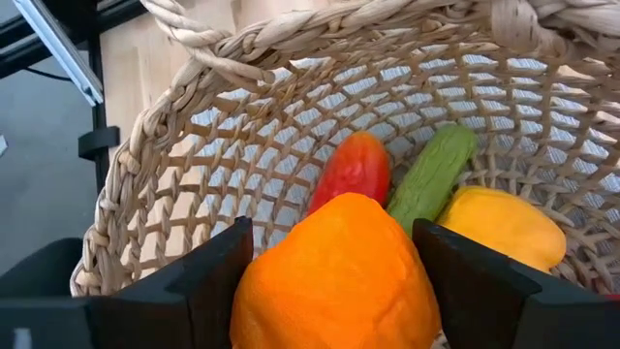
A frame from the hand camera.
Between the orange fruit near x=338, y=276 and the green cucumber near x=433, y=174, the distance is 18.7 centimeters.
The range from the camera to the orange fruit near x=338, y=276 is 7.7 centimeters.
Comparing the spot at pixel x=454, y=229 and the spot at pixel x=274, y=313, the smaller distance from the camera belongs to the spot at pixel x=274, y=313.
For the spot at pixel x=269, y=49 versus the green cucumber near x=433, y=174, the deeper object is the green cucumber near x=433, y=174.
Behind the spot at pixel x=150, y=221, at a greater camera distance, sits the spot at pixel x=337, y=153, by 7.2 centimeters.
